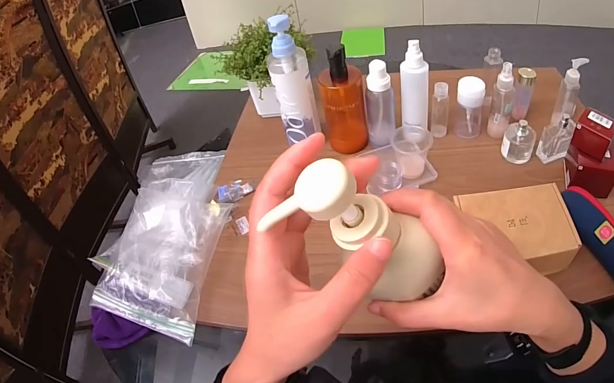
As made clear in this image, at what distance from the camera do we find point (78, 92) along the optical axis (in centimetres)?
116.5

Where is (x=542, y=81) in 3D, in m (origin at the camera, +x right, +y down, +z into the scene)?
(0.524, -0.231, 0.634)

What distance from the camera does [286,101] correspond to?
55.5 cm

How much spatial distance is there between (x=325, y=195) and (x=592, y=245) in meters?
0.415

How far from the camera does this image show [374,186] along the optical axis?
0.548m

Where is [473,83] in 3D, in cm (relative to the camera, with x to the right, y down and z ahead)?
(26.8, -17.0, 50.7)

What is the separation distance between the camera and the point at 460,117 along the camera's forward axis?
56.3 cm

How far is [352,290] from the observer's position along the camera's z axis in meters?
0.170

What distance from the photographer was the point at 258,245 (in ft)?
0.610

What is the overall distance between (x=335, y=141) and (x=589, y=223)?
1.404 ft

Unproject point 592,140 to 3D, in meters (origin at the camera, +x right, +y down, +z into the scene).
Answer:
(0.400, -0.056, 0.375)

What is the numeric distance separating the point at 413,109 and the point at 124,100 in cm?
150.3

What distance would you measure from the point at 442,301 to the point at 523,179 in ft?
1.238

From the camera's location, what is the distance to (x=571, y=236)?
34.6cm

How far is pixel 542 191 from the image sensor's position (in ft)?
1.314

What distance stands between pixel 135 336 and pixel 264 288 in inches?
15.47

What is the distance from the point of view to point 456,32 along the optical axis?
1.989m

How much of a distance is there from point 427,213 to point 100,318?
1.609 feet
